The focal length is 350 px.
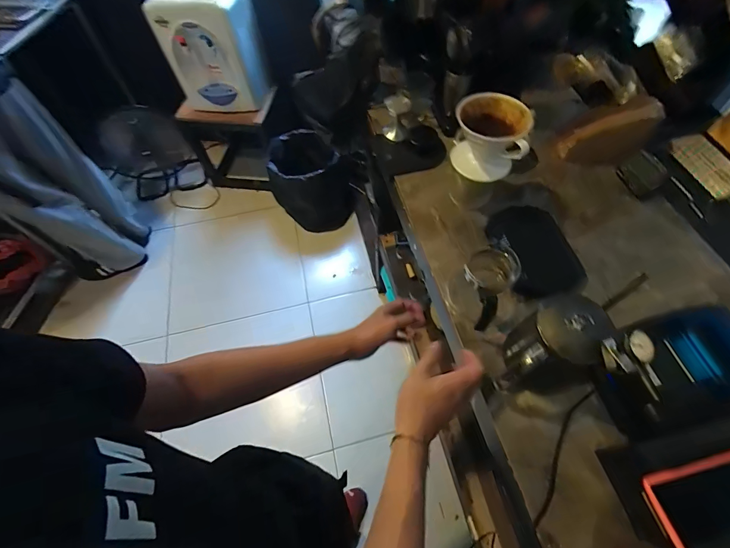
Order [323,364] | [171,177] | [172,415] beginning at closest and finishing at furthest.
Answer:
[172,415] < [323,364] < [171,177]

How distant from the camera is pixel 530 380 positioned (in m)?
0.501

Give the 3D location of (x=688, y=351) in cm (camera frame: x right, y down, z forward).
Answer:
(40.8, 9.6, 43.1)

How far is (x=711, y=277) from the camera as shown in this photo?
1.853 ft

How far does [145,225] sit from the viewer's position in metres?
1.690

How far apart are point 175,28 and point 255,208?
0.769 metres

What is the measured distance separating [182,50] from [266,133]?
1.401ft

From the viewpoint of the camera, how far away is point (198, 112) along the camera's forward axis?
59.11 inches

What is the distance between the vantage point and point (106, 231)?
1.481 metres

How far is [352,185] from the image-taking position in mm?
1778

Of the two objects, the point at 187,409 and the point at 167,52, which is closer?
the point at 187,409

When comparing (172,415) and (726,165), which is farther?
(726,165)

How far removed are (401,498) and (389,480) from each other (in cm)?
2.3

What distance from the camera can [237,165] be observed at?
182.2cm

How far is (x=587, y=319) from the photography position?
1.300ft

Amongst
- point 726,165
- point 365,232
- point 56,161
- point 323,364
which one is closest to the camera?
point 323,364

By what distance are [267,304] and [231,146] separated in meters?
0.838

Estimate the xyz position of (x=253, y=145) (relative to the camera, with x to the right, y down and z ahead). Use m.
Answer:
(-0.556, -0.646, 1.784)

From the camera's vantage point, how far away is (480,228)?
636 millimetres

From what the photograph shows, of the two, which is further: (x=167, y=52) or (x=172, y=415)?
(x=167, y=52)

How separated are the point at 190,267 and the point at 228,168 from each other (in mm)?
533

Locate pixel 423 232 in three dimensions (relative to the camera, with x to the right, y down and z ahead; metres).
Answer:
(0.109, -0.080, 0.657)

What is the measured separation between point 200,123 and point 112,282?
31.74 inches
